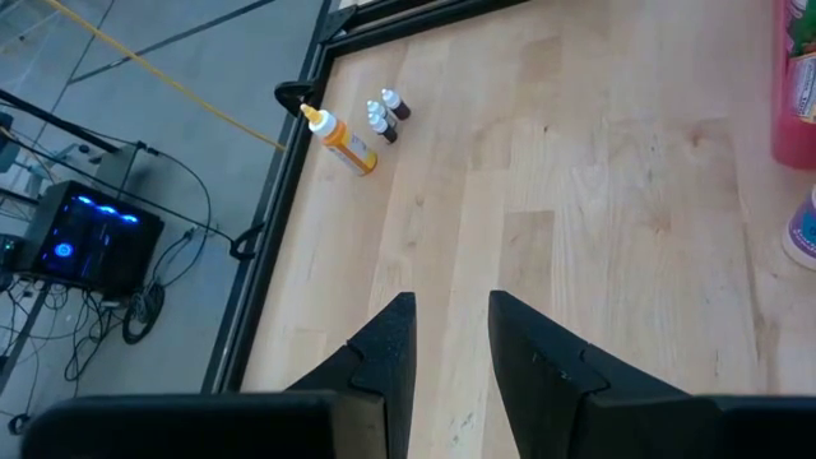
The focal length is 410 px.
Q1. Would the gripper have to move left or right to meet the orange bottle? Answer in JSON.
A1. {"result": "left"}

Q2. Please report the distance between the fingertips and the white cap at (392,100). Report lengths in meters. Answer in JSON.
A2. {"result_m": 0.43}

